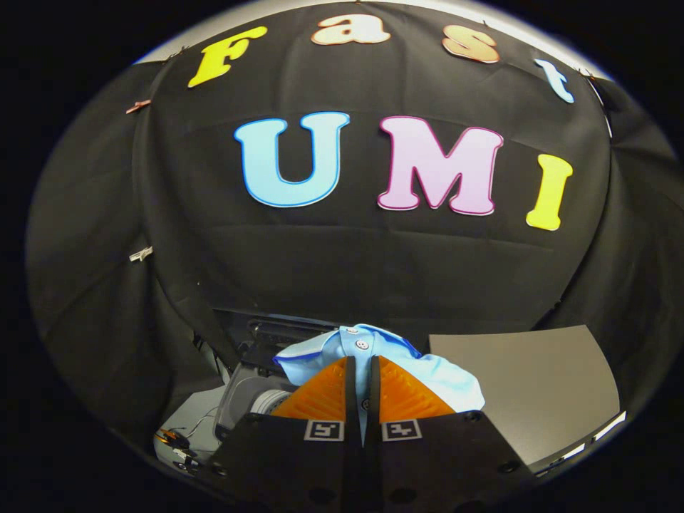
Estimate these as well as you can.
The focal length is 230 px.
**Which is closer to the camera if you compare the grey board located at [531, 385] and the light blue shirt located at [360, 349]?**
light blue shirt

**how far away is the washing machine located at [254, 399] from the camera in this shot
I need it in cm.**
49.3

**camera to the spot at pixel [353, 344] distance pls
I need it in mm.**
154

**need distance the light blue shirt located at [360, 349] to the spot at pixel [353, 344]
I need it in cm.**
0.7

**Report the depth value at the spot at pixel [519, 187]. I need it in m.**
0.590

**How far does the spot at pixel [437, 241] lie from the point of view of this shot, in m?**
0.743

